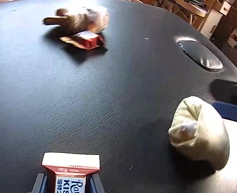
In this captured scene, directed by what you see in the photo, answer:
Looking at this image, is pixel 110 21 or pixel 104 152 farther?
pixel 110 21

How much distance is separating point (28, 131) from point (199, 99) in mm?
163

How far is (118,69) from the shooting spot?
0.768ft

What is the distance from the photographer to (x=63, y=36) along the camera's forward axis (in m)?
0.253

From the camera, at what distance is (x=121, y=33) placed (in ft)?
1.040

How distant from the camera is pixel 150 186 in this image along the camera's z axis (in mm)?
139

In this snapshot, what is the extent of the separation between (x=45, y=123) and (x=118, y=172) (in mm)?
73

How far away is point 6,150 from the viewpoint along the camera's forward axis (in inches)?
4.57

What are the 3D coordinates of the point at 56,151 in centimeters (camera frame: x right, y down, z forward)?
(-4.7, 4.2, 13.2)

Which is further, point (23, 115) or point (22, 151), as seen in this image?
point (23, 115)

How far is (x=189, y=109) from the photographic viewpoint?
168 millimetres

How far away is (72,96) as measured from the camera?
0.576 ft

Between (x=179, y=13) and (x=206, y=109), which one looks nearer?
(x=206, y=109)

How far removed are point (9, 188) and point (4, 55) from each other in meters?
0.161

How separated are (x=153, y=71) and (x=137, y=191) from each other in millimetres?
173

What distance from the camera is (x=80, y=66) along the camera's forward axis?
214 mm

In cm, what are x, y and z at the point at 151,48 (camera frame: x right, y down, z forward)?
(6.1, -8.4, 31.5)
